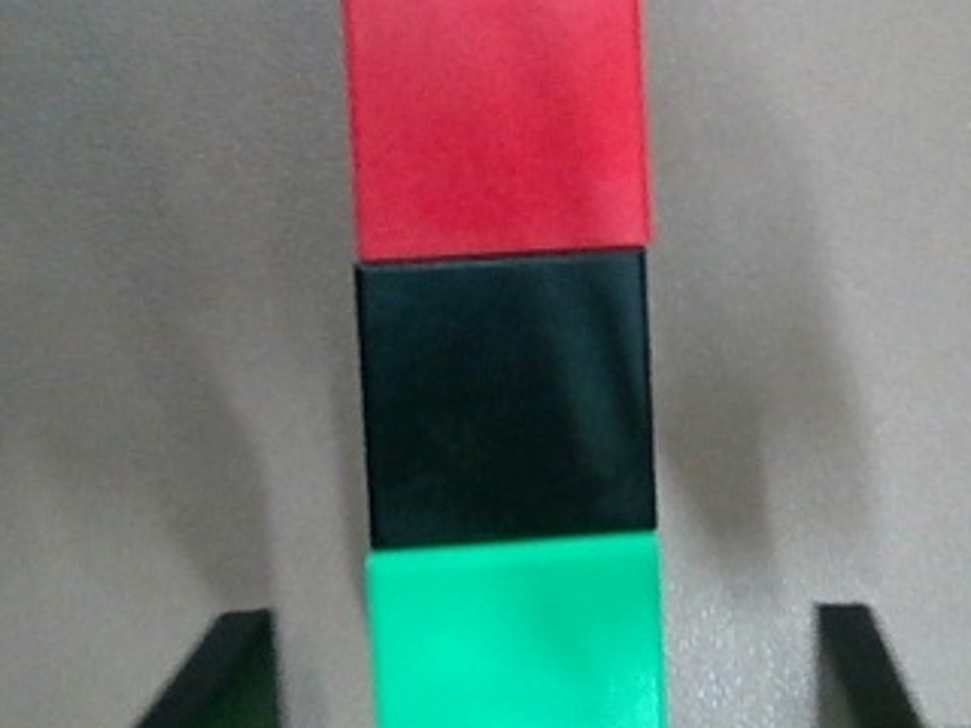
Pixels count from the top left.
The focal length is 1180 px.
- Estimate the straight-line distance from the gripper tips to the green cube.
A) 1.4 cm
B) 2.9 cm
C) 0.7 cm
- B
